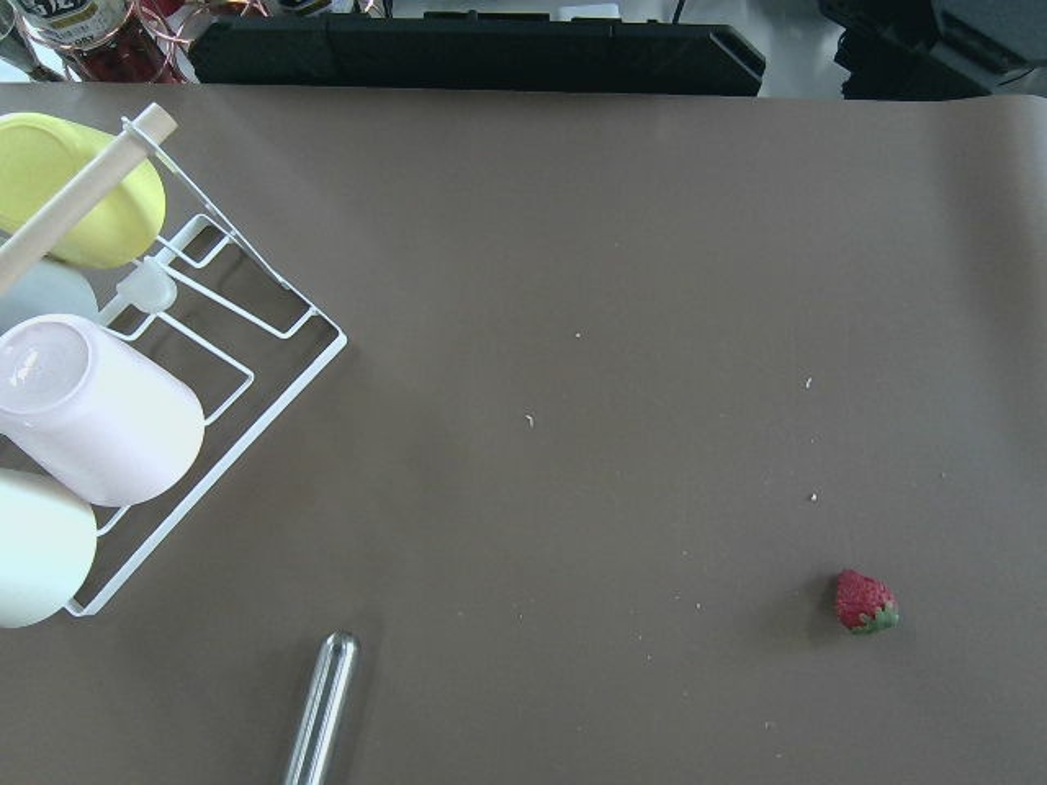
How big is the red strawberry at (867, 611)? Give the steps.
True size ≈ 3.0 cm
Edges: (867, 578), (867, 633)
Size in the image = 633 − 578 = 55 px
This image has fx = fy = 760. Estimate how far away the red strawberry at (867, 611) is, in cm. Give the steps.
Depth = focal length × true size ÷ size in the image = 760 × 3.0 ÷ 55 = 41.5 cm
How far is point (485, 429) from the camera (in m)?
0.475
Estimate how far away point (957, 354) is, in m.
0.480
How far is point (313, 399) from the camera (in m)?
0.482
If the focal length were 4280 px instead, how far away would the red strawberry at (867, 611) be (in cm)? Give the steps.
Depth = focal length × true size ÷ size in the image = 4280 × 3.0 ÷ 55 = 233.5 cm
